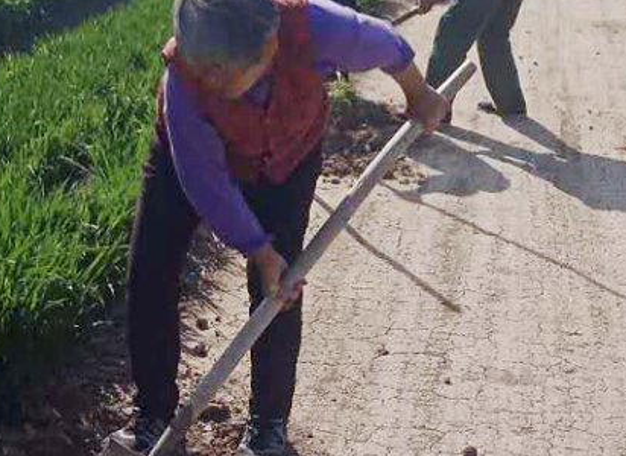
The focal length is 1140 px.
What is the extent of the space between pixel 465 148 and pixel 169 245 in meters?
3.98

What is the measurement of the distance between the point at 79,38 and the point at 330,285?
3430 mm

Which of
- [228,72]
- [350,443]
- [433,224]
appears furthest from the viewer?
[433,224]

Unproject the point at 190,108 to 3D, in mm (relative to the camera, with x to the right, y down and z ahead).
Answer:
(-303, -295, 2814)

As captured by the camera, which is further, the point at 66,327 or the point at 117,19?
the point at 117,19

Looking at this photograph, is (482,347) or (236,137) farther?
(482,347)

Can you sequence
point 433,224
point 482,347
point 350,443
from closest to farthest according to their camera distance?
point 350,443 < point 482,347 < point 433,224

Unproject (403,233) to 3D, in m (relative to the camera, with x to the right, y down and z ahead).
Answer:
(0.44, 0.02, 5.55)

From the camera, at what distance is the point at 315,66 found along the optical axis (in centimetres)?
296

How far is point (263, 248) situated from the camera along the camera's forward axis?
9.70ft

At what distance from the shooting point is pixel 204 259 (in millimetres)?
5040

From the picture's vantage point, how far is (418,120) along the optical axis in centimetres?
340

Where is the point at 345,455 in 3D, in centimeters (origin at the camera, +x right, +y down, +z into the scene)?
(10, 72, 369)

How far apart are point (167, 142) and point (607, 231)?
319 cm

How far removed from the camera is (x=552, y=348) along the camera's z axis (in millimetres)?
4434

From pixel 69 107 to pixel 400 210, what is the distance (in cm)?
181

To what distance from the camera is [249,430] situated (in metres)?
3.57

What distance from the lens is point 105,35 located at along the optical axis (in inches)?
303

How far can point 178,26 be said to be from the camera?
261 centimetres

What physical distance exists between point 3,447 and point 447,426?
1435 mm

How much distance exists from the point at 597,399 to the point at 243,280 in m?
1.61

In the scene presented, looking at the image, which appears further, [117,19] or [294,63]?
[117,19]

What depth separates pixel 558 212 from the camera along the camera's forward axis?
19.4ft
